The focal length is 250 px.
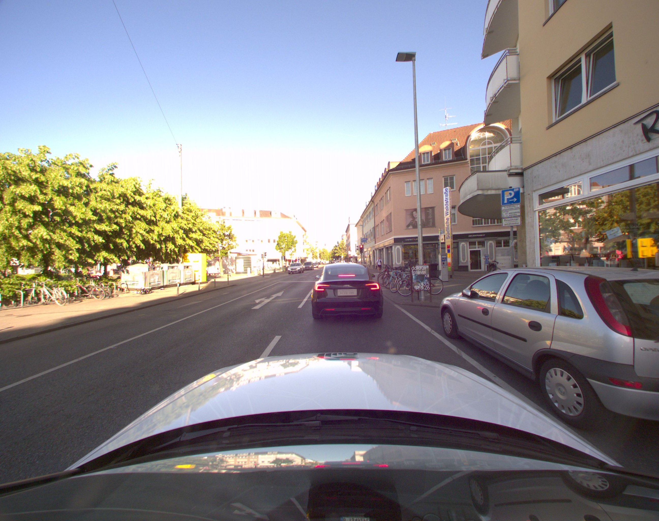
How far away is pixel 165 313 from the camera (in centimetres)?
854

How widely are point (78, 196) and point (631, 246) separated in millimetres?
20000

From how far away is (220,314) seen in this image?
24.3 feet

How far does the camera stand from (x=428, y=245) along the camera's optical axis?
28.9m

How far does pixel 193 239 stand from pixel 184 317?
1464 cm

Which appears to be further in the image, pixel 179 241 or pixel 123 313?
pixel 179 241

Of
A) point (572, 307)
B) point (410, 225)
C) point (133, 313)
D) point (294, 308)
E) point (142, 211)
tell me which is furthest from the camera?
point (410, 225)

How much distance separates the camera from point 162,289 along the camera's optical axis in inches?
622

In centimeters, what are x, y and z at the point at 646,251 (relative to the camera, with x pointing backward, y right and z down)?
(-552, 700, -17)

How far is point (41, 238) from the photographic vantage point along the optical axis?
1007 centimetres

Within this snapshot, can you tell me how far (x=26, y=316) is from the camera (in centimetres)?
824

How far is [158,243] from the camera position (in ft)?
53.2

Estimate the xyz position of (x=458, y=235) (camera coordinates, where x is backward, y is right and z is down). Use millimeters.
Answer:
(-24986, 12567, -2319)

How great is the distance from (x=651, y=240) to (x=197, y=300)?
14705 mm

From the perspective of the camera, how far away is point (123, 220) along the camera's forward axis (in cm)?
1367

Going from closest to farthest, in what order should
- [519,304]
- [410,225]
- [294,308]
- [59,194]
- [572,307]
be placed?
[572,307] < [519,304] < [294,308] < [59,194] < [410,225]

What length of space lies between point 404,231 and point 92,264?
24.9 meters

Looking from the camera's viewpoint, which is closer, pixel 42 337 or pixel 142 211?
pixel 42 337

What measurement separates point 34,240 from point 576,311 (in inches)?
650

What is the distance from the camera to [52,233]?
10249 mm

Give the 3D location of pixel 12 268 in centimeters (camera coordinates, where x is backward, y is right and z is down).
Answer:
(-1027, -1338, 37)

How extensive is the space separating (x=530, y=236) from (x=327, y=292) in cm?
743

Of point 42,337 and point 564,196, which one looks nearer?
point 42,337
